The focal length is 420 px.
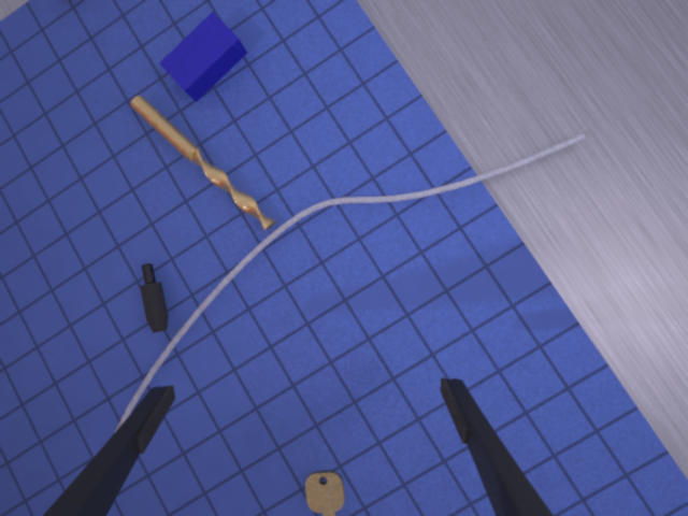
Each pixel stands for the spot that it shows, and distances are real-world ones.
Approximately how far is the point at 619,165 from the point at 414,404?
155mm

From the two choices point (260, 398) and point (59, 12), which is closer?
point (260, 398)

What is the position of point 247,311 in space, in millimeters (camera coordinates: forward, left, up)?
(220, 50, -28)

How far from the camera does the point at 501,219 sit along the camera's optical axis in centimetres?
20.8

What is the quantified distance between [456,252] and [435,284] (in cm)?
1.9

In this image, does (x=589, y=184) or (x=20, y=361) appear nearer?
(x=589, y=184)

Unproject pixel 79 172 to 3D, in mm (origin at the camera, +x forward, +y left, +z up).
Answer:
(237, 149, 48)

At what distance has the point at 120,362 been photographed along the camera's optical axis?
22.6 centimetres

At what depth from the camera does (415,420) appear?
0.675ft

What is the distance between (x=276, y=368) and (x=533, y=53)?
20.8cm

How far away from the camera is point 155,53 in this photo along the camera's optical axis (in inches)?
9.30

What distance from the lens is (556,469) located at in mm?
197

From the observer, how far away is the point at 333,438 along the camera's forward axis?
210 mm

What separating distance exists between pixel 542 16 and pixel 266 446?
0.261m

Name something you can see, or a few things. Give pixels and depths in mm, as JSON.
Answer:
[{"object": "key", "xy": [325, 492], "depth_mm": 206}, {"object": "block", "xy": [203, 57], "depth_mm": 218}, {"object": "plug", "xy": [154, 300], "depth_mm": 216}]

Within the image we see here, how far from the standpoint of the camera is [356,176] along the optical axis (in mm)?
218

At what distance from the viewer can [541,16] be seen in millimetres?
215
